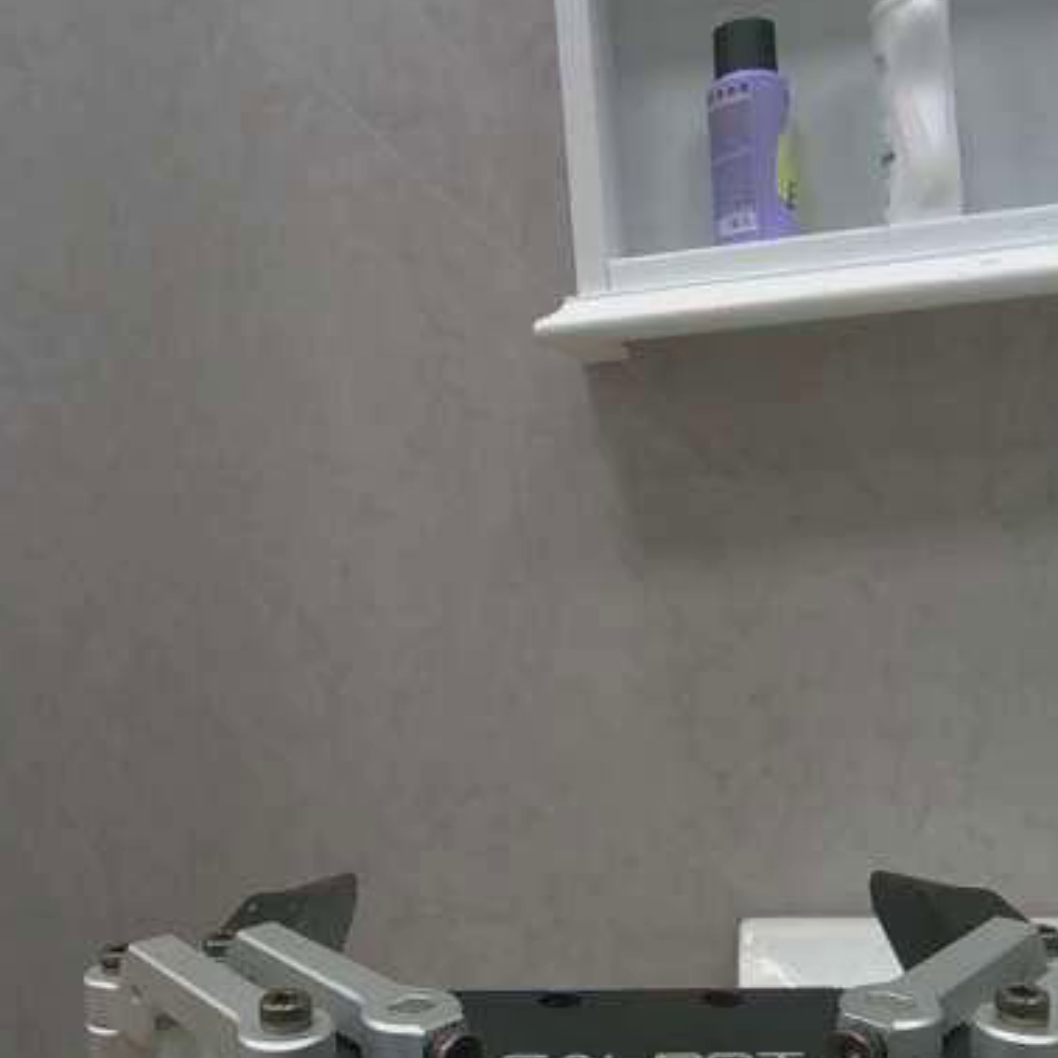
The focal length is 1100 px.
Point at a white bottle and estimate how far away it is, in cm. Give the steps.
Pixel: (911, 9)
Endpoints: (879, 90), (952, 84)
Apparent span = √((952 − 879)² + (90 − 84)²) = 73 px
True span ≈ 3.6 cm
Depth = focal length × true span / apparent span = 1100 × 3.6 / 73 = 54.2 cm
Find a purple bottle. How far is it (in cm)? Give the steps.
Pixel: (751, 96)
Endpoints: (745, 21), (757, 239)
Apparent span = √((757 − 745)² + (239 − 21)²) = 218 px
True span ≈ 11.6 cm
Depth = focal length × true span / apparent span = 1100 × 11.6 / 218 = 58.5 cm
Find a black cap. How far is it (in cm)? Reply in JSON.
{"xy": [743, 40], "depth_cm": 58.2}
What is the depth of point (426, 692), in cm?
74.6
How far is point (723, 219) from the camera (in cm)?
59.7
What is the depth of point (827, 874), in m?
0.705
